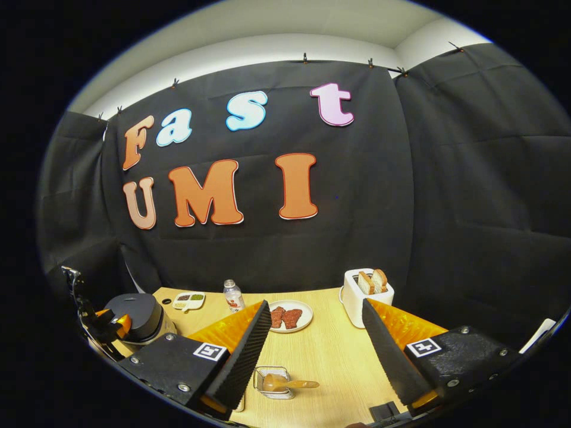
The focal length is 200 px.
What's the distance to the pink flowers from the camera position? Pink flowers not visible.
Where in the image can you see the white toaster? (365, 292)
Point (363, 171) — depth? 75.3 centimeters.
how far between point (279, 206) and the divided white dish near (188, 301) 67.8 centimeters.
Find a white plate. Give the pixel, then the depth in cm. (287, 316), 60.0 centimeters
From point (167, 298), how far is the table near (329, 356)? 84.2 centimeters.
